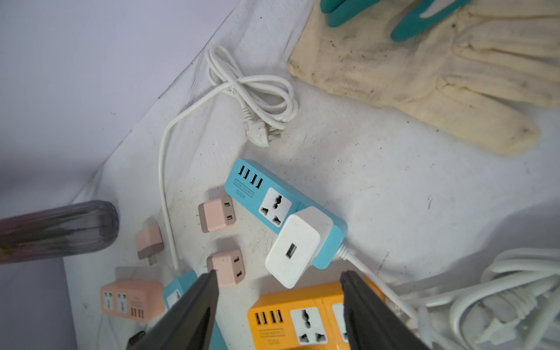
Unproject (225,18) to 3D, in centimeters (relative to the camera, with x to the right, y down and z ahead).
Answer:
(-8.3, -23.0, 31.6)

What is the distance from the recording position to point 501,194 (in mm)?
173

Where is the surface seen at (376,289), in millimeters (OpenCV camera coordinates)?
(101, 112, 198)

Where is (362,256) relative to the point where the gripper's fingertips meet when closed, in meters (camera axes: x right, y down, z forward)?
(0.094, 0.038, 0.123)

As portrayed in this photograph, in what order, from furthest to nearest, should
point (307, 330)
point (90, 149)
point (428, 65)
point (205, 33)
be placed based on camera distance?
point (90, 149) > point (205, 33) > point (307, 330) > point (428, 65)

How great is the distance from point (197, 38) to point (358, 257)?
0.383 m

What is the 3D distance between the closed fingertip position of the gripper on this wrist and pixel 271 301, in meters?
0.177

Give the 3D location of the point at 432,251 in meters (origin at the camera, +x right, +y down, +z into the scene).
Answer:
(0.153, 0.073, 0.192)

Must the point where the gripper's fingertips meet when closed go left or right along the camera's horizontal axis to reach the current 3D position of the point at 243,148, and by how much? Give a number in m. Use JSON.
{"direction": "left", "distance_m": 0.050}

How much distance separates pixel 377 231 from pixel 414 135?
10.1 cm

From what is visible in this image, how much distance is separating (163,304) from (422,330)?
0.398m

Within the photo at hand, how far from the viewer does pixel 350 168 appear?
8.97 inches

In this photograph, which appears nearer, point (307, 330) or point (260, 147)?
point (307, 330)

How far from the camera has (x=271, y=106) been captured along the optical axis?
257 millimetres

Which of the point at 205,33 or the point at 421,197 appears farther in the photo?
the point at 205,33

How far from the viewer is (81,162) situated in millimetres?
432

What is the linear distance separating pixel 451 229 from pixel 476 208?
27mm

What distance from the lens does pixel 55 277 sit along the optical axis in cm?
58.2

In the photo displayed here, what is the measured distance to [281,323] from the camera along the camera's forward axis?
0.738 feet

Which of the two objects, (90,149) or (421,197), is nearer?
(421,197)

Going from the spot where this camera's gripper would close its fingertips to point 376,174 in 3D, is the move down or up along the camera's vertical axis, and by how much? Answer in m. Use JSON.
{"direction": "up", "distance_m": 0.048}

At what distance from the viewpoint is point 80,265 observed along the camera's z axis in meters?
0.507

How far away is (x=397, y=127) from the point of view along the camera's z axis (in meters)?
0.210

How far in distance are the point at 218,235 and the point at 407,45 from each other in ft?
1.087

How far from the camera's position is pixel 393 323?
0.064 meters

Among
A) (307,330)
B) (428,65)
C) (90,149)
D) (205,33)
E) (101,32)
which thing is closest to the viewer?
(428,65)

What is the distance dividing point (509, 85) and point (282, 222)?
0.232 metres
